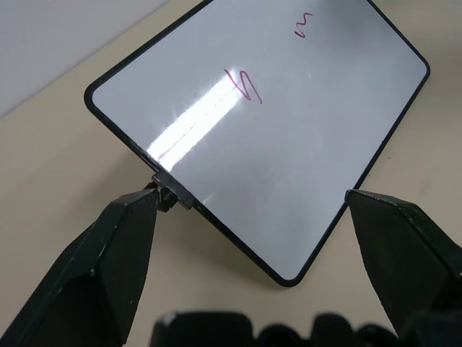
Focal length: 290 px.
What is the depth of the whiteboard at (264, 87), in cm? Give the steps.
True size ≈ 18.7 cm
Edge pixels: (186, 15), (362, 178)
Size in pixels = √((362 - 186)² + (178 - 15)²) = 240 px
Distance = focal length × true size / size in pixels = 290 × 18.7 / 240 = 22.6 cm
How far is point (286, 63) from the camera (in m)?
0.227
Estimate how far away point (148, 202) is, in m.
0.091
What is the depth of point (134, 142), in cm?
17.2
